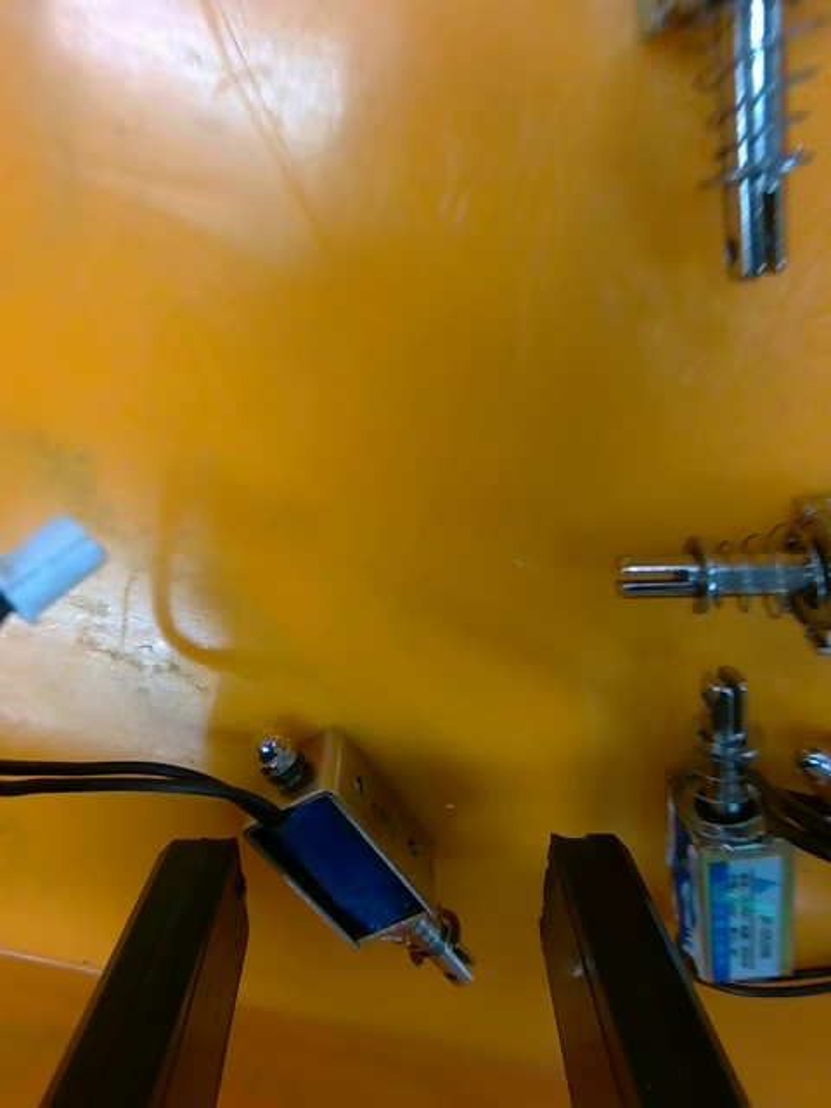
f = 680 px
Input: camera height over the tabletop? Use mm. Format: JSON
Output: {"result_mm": 81}
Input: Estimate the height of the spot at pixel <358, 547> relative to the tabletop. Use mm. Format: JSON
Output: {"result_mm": 0}
